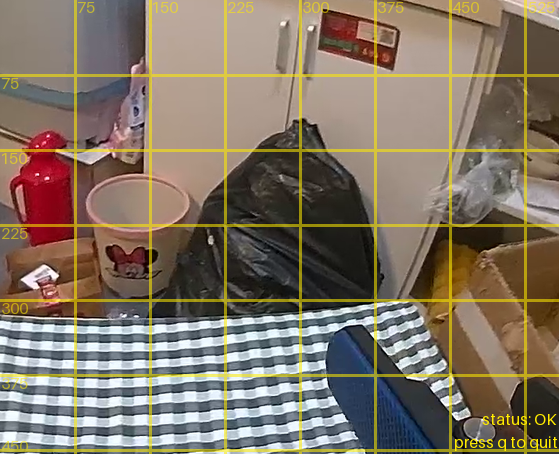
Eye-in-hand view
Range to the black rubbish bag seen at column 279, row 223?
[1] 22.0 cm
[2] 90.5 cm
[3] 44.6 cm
2
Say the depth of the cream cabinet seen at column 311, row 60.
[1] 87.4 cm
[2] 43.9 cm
1
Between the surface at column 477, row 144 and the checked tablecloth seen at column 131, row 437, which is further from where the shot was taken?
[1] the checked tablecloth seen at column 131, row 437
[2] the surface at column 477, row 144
2
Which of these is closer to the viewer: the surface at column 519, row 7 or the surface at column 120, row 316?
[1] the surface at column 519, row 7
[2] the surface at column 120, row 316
1
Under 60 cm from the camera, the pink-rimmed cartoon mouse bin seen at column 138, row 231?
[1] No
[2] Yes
1
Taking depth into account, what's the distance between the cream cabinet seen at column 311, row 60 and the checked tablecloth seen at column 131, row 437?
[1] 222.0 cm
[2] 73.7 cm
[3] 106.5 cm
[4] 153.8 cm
2
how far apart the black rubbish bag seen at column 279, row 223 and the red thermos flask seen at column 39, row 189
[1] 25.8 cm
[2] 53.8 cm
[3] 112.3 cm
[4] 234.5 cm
2
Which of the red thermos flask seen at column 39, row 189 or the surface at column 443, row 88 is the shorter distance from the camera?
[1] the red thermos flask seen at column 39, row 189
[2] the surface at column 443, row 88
2
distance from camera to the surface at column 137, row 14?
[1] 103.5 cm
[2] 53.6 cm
1
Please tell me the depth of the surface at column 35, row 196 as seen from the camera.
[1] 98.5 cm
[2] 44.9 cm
1
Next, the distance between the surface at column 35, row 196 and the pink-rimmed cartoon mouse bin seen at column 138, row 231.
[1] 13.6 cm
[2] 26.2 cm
2
